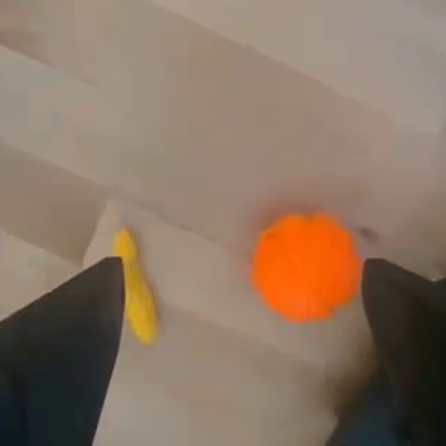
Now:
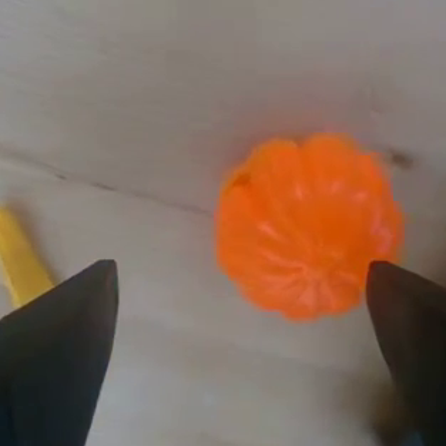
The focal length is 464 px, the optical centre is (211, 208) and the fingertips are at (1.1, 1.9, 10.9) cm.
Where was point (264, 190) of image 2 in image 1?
[284, 242]
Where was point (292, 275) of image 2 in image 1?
[295, 290]
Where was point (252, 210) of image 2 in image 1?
[277, 253]
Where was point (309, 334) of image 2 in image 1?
[302, 332]
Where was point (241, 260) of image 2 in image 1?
[267, 282]
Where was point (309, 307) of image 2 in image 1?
[304, 314]
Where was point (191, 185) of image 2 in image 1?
[238, 235]
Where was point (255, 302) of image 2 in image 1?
[273, 308]
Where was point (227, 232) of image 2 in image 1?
[260, 265]
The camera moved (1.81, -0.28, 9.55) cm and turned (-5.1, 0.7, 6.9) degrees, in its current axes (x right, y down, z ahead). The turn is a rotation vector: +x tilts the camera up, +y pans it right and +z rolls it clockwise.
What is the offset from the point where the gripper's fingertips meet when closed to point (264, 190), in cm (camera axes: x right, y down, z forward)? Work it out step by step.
Match in image 1: (284, 242)
Lens distortion: small
Without the rotation = (284, 242) rotated by (5.1, -0.7, -6.9) degrees = (279, 192)
Shift in x = 279 - 264 = 15 px
Pixels from centre = 279 - 211 = 68 px
Depth = (focal length * move right - pixels from centre * move ahead) / shift = (464 * 1.81 - 68 * 9.55) / 15 = (839.84 - 649.4) / 15 = 190.44 / 15 = 12.7 cm
Right of the camera = (x - centre x) * depth / focal length = (264 - 211) * 12.7 / 464 = 1.5 cm
Down from the camera = (y - centre y) * depth / focal length = (190 - 208) * 12.7 / 464 = -0.5 cm
From the fingertips = (right, down, depth) - fingertips = (1.5, -0.5, 12.7) - (1.1, 1.9, 10.9) = (0.4, -2.4, 1.8) cm
Between the fingers? no
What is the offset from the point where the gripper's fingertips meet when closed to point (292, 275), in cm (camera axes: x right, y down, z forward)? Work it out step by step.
Match in image 1: (295, 290)
Lens distortion: small
Without the rotation = (295, 290) rotated by (5.1, -0.7, -6.9) degrees = (295, 238)
Shift in y = 238 - 275 = -37 px
Pixels from centre = 238 - 208 = 30 px
Depth = (focal length * move down - pixels from centre * move ahead) / shift = (464 * (-0.28) - 30 * 9.55) / (-37) = (-129.92 - 286.5) / (-37) = -416.42 / (-37) = 11.3 cm
Right of the camera = (x - centre x) * depth / focal length = (292 - 211) * 11.3 / 464 = 2.0 cm
Down from the camera = (y - centre y) * depth / focal length = (275 - 208) * 11.3 / 464 = 1.6 cm
From the fingertips = (right, down, depth) - fingertips = (2.0, 1.6, 11.3) - (1.1, 1.9, 10.9) = (0.9, -0.3, 0.4) cm
Between the fingers? yes
